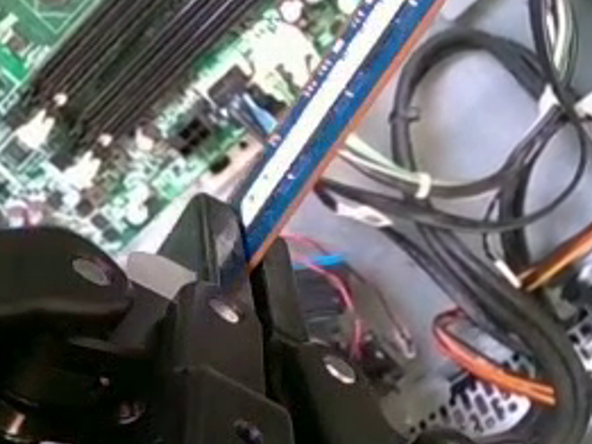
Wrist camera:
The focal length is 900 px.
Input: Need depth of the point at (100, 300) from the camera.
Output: 10.7 centimeters.
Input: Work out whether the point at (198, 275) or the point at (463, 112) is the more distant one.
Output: The point at (463, 112).
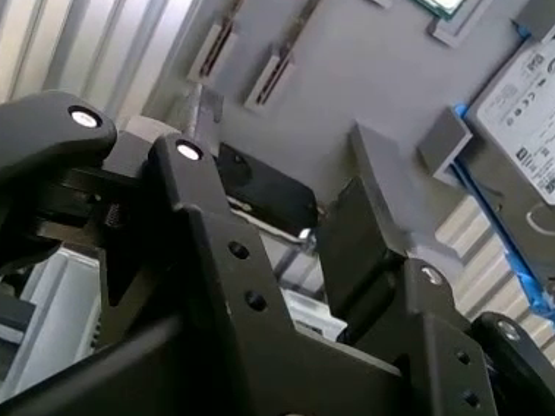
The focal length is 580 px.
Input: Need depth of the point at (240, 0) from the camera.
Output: 31.3 centimeters.
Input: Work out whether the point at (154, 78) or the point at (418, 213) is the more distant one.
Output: The point at (154, 78).
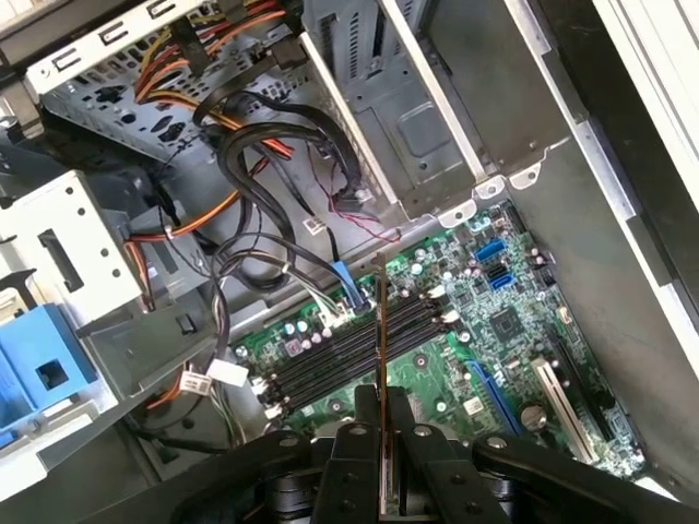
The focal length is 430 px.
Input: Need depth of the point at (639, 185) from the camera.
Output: 17.1 centimeters.
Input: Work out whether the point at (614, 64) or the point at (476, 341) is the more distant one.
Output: The point at (476, 341).
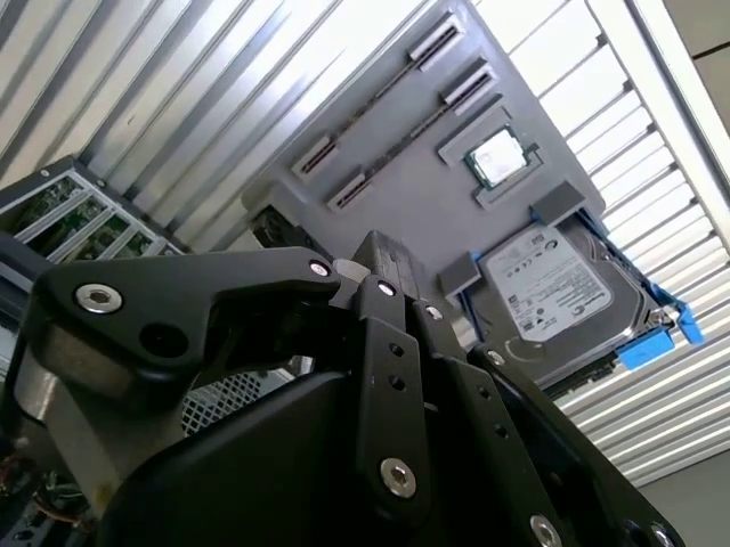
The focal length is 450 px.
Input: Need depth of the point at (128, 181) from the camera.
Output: 35.2 centimeters.
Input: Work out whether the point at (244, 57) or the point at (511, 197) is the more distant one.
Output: The point at (511, 197).
